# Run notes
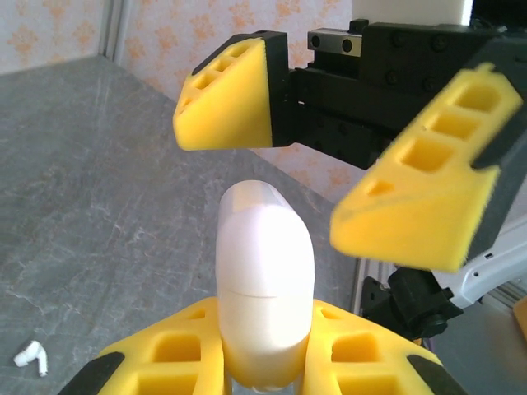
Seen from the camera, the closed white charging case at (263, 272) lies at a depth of 60 mm.
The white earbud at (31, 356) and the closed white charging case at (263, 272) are 342 mm apart.
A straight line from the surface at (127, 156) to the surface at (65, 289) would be 254 mm long.
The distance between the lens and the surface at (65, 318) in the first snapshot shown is 338 mm.
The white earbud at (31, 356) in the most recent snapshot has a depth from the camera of 296 mm.
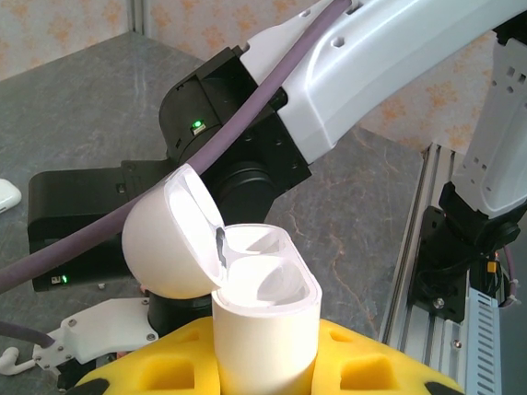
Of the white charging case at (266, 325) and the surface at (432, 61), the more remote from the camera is the surface at (432, 61).
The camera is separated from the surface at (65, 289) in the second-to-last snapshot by 357 mm.
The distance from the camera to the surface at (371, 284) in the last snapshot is 466 mm.
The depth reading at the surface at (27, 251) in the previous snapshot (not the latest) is 367 mm.
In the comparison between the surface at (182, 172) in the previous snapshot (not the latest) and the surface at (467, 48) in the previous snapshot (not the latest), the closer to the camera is the surface at (467, 48) in the previous snapshot (not the latest).
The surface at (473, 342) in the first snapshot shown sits 608 mm from the camera.
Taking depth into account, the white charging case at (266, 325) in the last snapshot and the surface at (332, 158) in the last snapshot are 601 mm apart.
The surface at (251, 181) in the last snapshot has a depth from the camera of 172 mm.
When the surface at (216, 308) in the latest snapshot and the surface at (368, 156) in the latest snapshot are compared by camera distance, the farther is the surface at (368, 156) in the latest snapshot.
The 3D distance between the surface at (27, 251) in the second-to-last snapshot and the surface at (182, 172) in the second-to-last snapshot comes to 267 mm.
